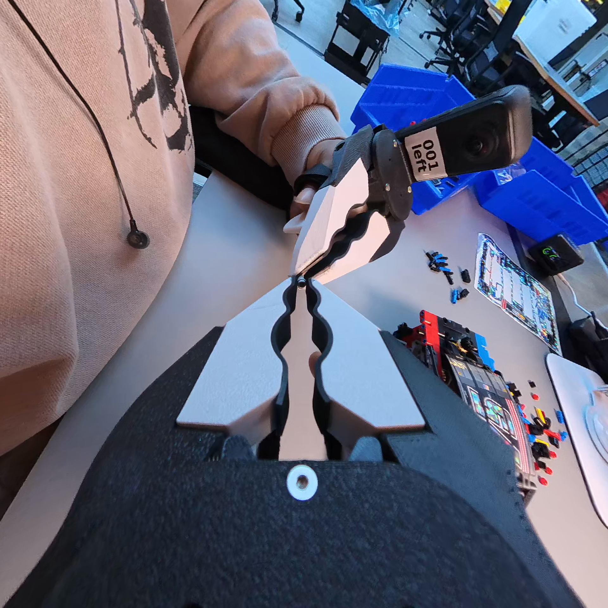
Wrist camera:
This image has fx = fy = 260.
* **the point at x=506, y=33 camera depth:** 91in.
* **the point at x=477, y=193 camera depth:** 23in.
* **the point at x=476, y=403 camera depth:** 8in.
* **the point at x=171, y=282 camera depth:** 9in.
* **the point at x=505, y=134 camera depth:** 6in.
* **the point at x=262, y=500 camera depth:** 2in.
